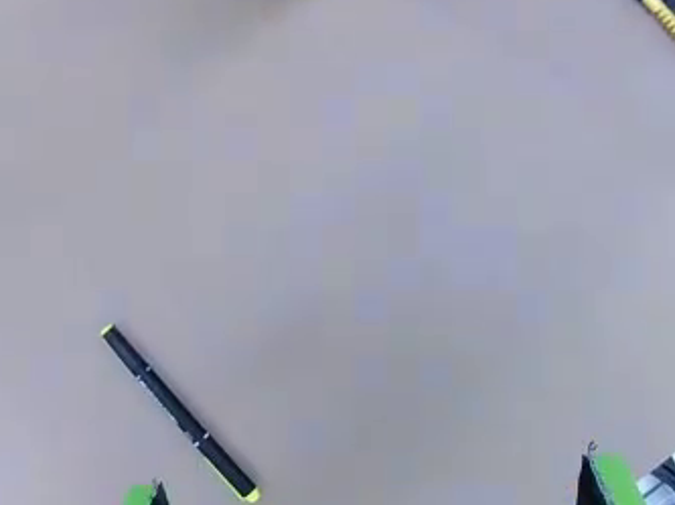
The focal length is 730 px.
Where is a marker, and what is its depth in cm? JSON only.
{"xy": [112, 337], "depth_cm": 41.5}
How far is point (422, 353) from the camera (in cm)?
40.8
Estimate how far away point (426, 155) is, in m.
0.40
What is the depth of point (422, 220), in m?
0.40
